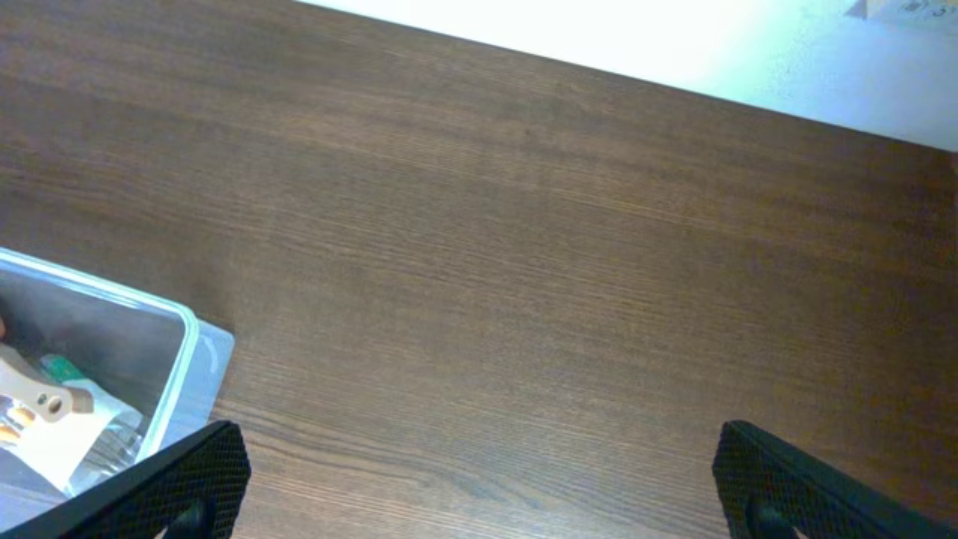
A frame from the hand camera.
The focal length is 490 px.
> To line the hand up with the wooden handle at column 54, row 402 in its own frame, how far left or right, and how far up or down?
Left 292 millimetres, then down 151 millimetres.
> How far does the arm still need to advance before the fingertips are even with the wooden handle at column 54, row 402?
About 190 millimetres.
